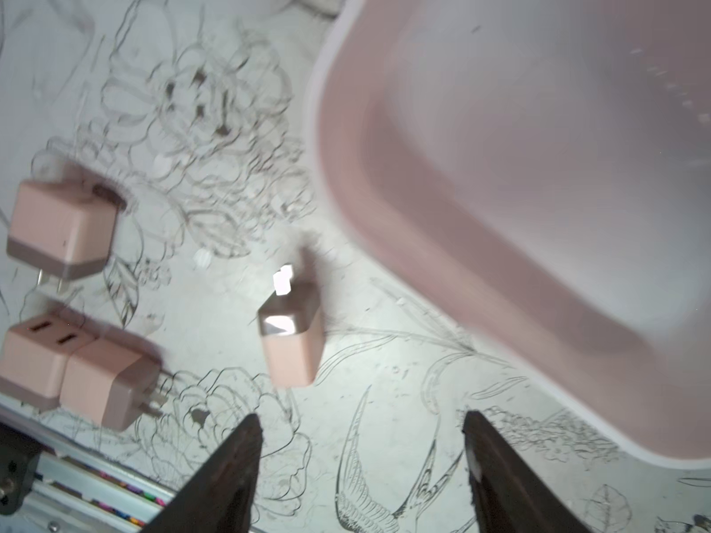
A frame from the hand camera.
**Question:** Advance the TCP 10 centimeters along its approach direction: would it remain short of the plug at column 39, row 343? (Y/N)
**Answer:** N.

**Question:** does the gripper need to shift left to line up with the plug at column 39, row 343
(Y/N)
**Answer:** Y.

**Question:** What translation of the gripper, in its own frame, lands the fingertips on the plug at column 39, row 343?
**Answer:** 20.6 centimeters left, then 4.0 centimeters down, then 8.3 centimeters forward.

